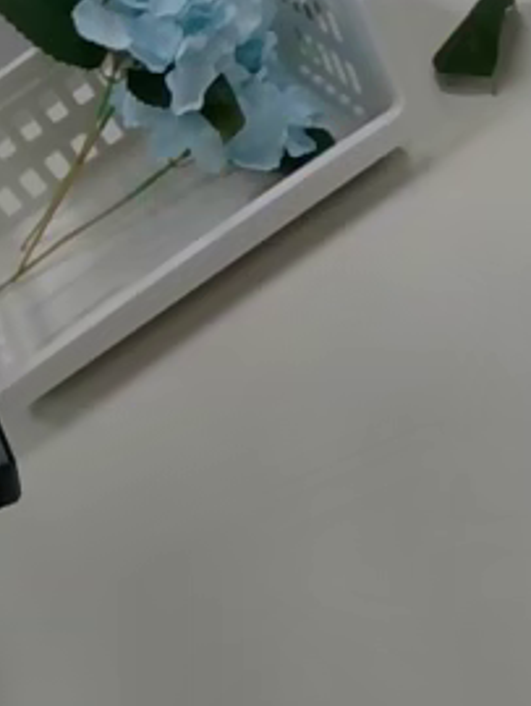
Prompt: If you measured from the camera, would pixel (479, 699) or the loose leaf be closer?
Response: pixel (479, 699)

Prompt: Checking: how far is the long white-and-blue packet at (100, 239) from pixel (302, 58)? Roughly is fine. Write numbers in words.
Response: long white-and-blue packet not found

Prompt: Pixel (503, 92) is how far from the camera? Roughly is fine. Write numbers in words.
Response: six hundred eighty-seven millimetres

